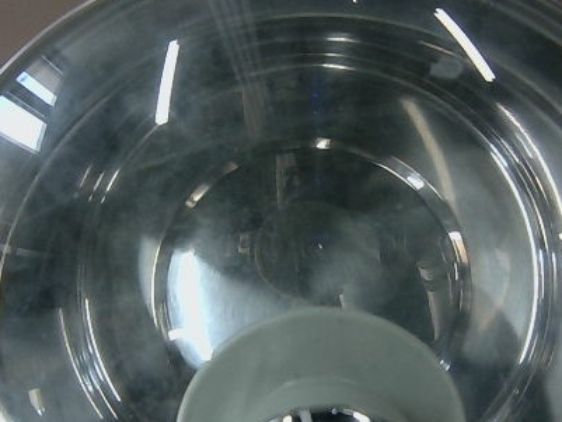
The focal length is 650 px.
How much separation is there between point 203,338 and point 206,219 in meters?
0.05

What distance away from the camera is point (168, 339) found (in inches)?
10.90

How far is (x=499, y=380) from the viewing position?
25.8cm

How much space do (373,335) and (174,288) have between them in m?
0.14

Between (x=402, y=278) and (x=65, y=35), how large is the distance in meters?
0.16

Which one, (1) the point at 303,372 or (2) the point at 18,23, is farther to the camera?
(2) the point at 18,23

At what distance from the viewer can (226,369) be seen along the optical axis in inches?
5.81

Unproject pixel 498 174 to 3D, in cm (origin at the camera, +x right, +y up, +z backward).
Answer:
(8.2, 1.4, -24.3)

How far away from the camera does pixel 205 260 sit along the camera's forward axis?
0.28m

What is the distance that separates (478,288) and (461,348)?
2.7 centimetres

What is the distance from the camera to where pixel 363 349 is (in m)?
0.14

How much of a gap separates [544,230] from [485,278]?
0.04 meters

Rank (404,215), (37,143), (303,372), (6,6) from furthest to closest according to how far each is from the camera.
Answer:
(6,6), (404,215), (37,143), (303,372)

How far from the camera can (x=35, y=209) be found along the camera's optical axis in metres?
0.21

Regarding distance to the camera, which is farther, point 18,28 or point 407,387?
point 18,28

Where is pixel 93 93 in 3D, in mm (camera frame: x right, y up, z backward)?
(-55, 35, -195)

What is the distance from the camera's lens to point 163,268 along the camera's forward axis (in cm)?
27.2

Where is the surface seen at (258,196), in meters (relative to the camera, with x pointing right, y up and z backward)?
(-0.009, 0.006, -0.271)

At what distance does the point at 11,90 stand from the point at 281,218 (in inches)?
4.88

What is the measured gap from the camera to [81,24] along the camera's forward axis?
17.5cm

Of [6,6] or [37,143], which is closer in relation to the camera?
[37,143]

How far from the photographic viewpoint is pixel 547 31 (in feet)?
0.56

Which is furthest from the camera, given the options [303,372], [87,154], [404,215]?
[404,215]
